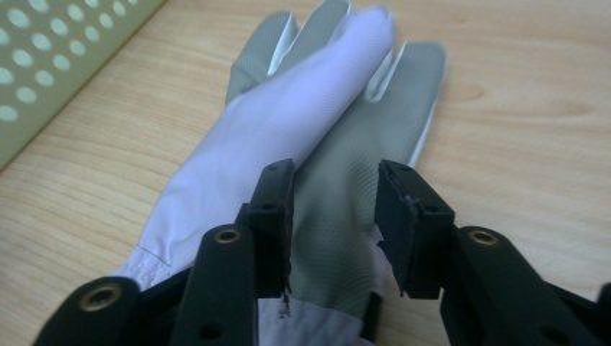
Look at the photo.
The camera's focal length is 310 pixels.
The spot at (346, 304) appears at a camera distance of 3.6in.
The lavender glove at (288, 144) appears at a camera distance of 4.1in.
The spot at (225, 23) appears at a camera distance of 9.5in.
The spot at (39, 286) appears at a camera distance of 5.9in.
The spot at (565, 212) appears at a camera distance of 5.3in.
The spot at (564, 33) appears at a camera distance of 7.5in.
